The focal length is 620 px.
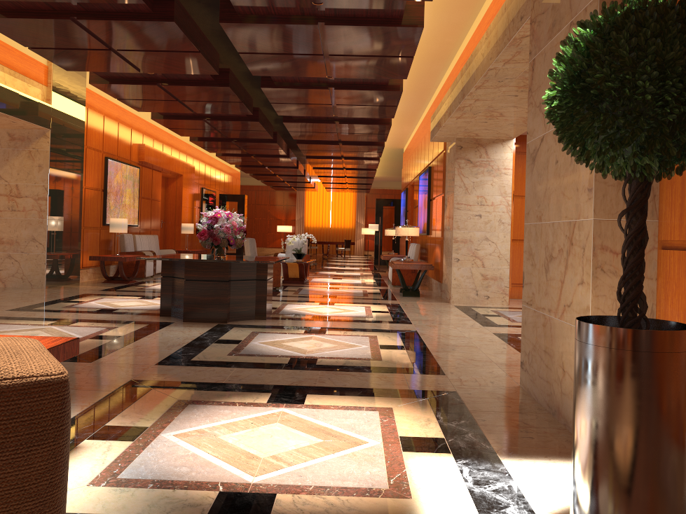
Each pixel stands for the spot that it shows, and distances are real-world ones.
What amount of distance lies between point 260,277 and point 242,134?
710cm

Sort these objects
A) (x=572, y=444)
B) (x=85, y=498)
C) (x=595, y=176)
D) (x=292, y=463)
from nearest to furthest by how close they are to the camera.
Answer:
(x=572, y=444) < (x=85, y=498) < (x=292, y=463) < (x=595, y=176)

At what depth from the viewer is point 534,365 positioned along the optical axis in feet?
14.0

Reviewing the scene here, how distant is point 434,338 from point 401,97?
8.32 m

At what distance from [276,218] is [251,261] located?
2804 cm

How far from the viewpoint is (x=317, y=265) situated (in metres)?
21.9

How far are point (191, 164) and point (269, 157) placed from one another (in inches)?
114

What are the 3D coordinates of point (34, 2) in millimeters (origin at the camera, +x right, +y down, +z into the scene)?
(-3180, -2626, 6292)

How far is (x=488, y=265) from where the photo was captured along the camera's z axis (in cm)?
1022

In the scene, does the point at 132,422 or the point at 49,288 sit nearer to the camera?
the point at 132,422

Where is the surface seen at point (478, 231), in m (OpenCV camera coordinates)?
(2.22, -0.42, 10.20)

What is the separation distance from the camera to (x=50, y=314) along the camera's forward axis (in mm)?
7613

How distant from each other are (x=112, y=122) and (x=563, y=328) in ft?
39.5

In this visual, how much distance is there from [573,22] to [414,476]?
8.87 ft

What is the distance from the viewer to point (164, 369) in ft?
15.7

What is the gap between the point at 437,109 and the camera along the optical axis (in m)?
9.79

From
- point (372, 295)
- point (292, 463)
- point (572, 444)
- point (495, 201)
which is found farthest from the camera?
point (372, 295)

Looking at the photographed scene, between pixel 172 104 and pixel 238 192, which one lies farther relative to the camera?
pixel 238 192

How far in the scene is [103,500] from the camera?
8.12ft

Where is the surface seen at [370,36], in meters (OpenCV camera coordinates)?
(0.30, -2.44, 6.77)

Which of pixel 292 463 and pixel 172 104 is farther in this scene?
pixel 172 104

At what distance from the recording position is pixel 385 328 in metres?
7.30

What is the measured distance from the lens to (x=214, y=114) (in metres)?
12.1
